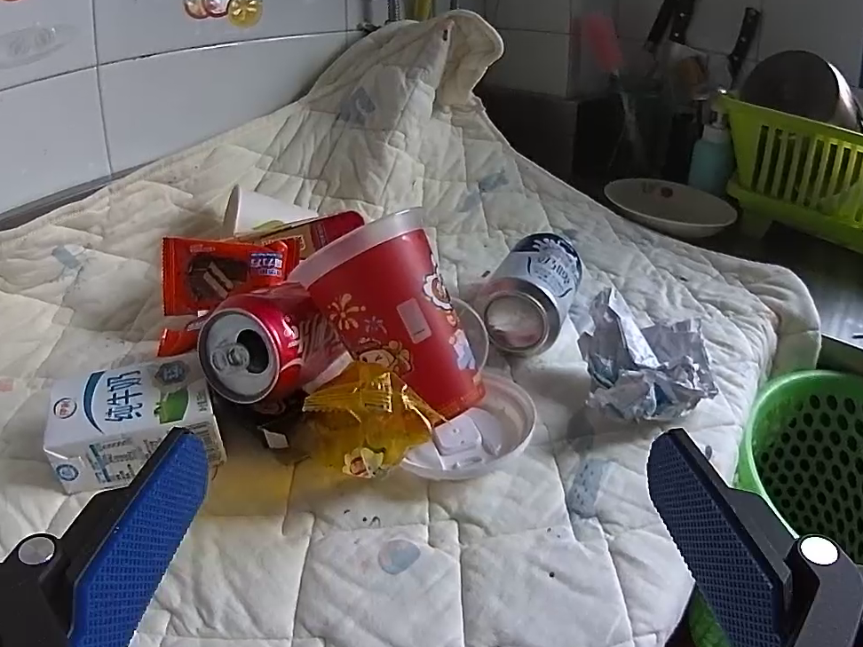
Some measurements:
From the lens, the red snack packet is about 402mm away.
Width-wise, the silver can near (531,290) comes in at 62mm.
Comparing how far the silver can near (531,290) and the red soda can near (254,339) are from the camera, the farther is the silver can.
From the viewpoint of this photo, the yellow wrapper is 255mm away.
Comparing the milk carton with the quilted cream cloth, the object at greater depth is the milk carton.
